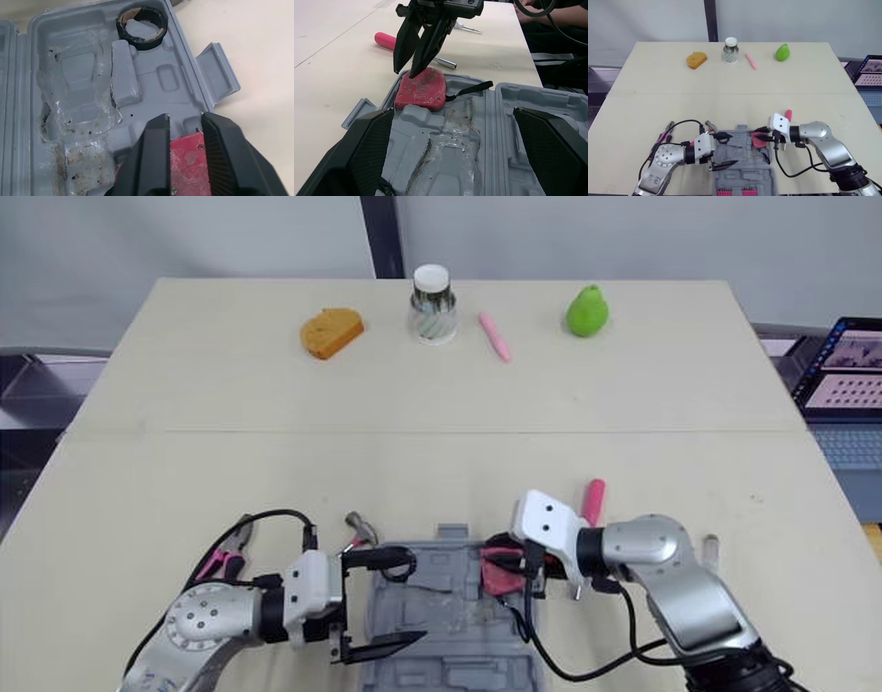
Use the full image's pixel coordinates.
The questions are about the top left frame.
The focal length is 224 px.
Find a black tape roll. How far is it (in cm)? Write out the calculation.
Pixel: (141, 25)
Edge pixels: (117, 28), (166, 28)
Size in pixels = 166 - 117 = 49 px
True size ~ 4.2 cm
Distance from the camera = focal length * true size / size in pixels = 224 * 4.2 / 49 = 19.2 cm
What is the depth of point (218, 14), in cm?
21.7
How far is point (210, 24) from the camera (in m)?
0.211
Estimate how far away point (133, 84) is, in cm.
16.3
